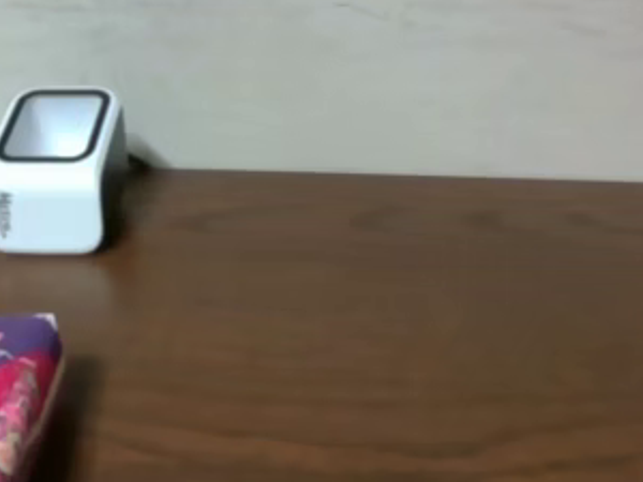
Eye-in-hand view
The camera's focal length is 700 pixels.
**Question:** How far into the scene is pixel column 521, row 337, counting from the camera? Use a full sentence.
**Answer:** Seen from the camera, pixel column 521, row 337 lies at a depth of 41 centimetres.

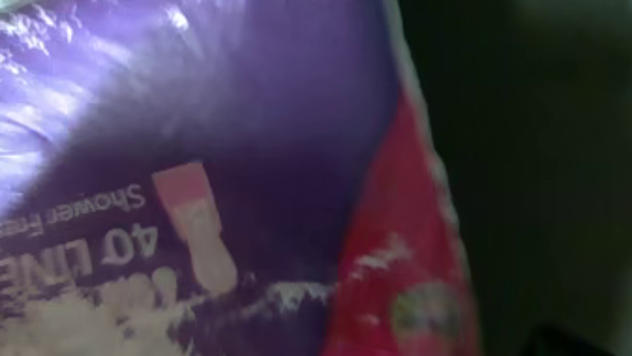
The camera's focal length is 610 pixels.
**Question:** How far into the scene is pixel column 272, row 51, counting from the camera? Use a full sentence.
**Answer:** Seen from the camera, pixel column 272, row 51 lies at a depth of 9 centimetres.

